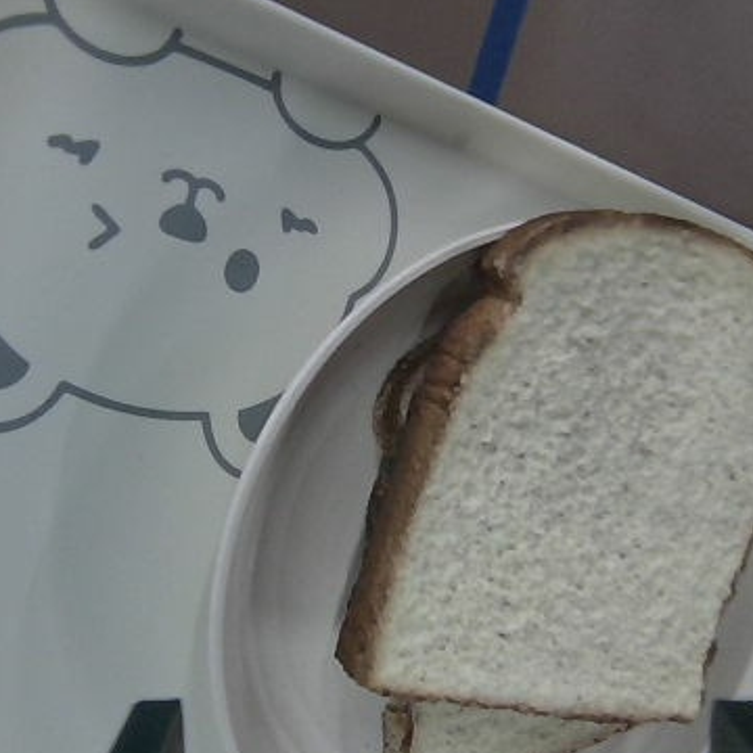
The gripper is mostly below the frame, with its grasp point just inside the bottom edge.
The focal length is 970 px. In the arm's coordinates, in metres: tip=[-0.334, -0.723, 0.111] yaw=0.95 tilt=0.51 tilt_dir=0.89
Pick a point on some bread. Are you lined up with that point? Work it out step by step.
Bread: at (580, 475)
Spot straight below the gripper: (222, 567)
Gap right in the image: about 0.083 m
Gap up in the image: about 0.021 m
Image right, in the arm's axes = (cos(yaw), sin(yaw)) = (cos(0.95), sin(0.95)) = (0.582, 0.813)
Image up, in the arm's axes = (-sin(yaw), cos(yaw)) = (-0.813, 0.582)
Move = gap right * image right + gap up * image up = 0.083 * (0.582, 0.813) + 0.021 * (-0.813, 0.582) = (0.031, 0.080) m
New position = tip + move = (-0.334, -0.723) + (0.031, 0.080) = (-0.303, -0.643) m
Distance to move = sqrt(0.031^2 + 0.080^2) = 0.086 m
Lined up (within 0.02 m)? 0.086 >= 0.02, so no
